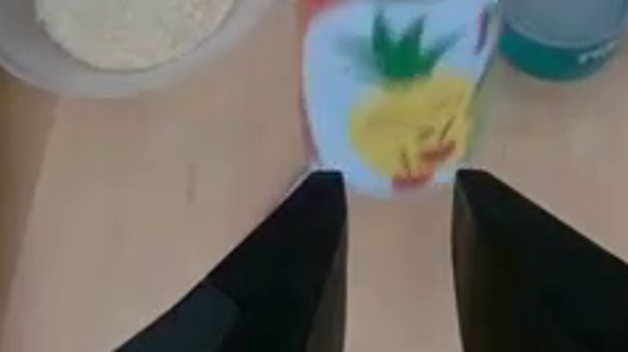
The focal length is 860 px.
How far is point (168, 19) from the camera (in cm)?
42.2
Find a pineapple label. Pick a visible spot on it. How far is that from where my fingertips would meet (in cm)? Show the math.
Where the fingertips would meet: at (394, 202), depth ≈ 11.0 cm
Pineapple label: at (398, 46), depth ≈ 22.4 cm
Ahead = object depth − fingertip depth = 22.4 − 11.0 = 11.4 cm
Right of the fingertips ≈ 1.2 cm
Down from the fingertips ≈ -2.1 cm
Distance = √(ahead² + right² + down²) = √(11.4² + 1.2² + (-2.1)²) = 11.7 cm
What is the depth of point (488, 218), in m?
0.091
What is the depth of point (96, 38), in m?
0.420
